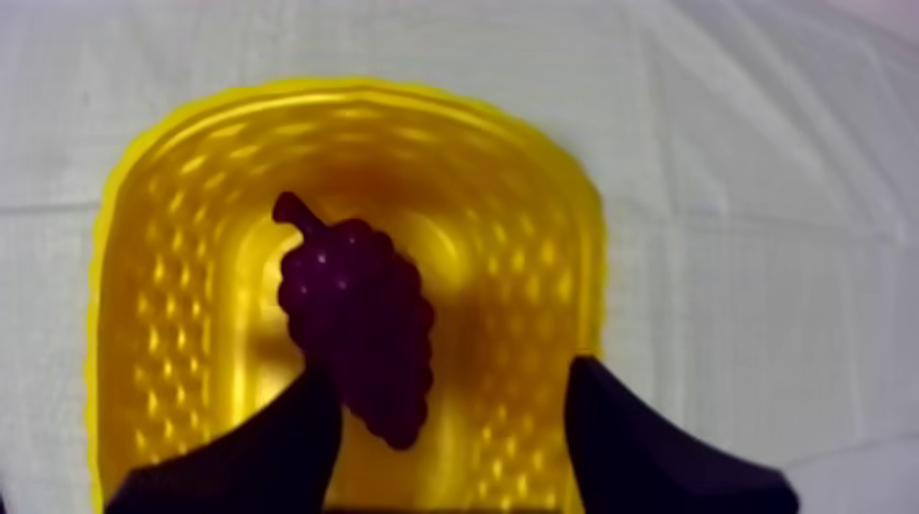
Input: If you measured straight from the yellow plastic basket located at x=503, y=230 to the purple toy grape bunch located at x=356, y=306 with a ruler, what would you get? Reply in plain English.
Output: About 2.9 inches.
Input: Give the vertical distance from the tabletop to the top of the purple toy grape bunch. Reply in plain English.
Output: It reaches 1.9 inches.
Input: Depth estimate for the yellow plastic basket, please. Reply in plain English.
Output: That's 9.4 inches.
